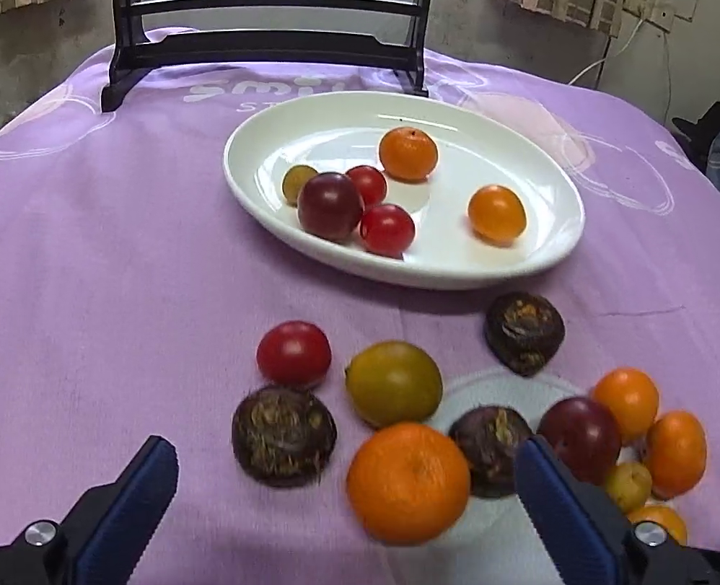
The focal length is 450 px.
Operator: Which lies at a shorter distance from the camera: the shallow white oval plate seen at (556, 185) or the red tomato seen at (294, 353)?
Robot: The red tomato, by the look of it.
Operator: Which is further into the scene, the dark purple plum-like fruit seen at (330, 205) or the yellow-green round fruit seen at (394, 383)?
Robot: The more distant is the dark purple plum-like fruit.
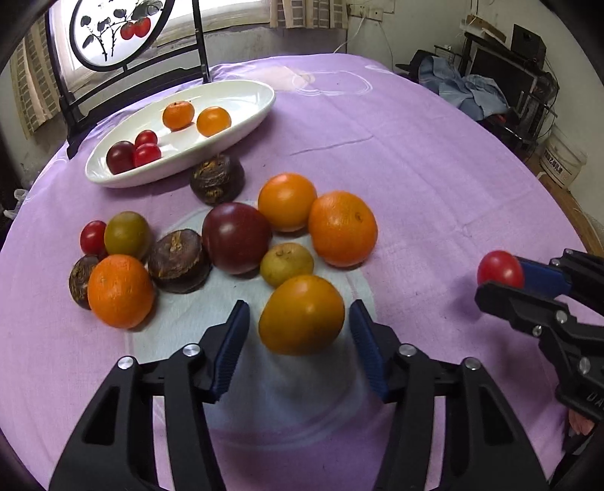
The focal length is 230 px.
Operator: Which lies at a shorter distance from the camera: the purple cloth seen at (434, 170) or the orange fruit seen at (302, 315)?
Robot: The orange fruit, by the look of it.
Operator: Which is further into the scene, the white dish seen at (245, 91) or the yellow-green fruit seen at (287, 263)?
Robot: The more distant is the white dish.
